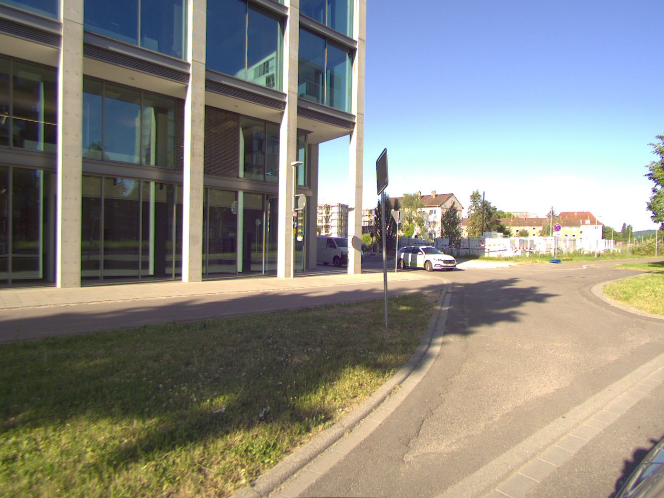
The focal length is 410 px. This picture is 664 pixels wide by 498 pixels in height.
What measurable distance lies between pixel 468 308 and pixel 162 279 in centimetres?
1137

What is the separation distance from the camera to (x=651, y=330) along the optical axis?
7.55 metres

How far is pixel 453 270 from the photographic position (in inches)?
964

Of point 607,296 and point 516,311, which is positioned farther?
point 607,296

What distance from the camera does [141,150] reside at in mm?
17978

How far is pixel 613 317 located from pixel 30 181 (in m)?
16.4

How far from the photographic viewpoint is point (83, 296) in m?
10.5

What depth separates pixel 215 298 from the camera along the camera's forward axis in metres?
11.0

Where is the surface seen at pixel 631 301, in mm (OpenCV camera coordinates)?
(7729, 1317, 10548)

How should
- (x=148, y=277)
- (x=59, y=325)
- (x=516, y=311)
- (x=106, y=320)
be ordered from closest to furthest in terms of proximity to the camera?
(x=59, y=325) < (x=106, y=320) < (x=516, y=311) < (x=148, y=277)

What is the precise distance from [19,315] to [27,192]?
6.58 metres

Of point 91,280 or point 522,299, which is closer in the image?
point 522,299

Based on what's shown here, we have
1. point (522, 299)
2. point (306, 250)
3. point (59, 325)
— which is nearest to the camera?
point (59, 325)

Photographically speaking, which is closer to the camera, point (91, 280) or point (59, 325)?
point (59, 325)

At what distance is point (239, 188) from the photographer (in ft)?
58.5

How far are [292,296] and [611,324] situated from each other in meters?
7.73

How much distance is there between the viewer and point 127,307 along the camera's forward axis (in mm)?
9406

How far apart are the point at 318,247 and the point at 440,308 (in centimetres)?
1882

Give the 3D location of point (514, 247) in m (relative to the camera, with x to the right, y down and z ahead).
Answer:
(15.19, -0.09, 33.99)

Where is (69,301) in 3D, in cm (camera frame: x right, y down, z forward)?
(-613, 118, 972)

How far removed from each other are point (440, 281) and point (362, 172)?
648cm

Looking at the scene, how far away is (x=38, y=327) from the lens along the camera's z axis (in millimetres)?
7239

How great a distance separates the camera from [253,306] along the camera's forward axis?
1019 cm
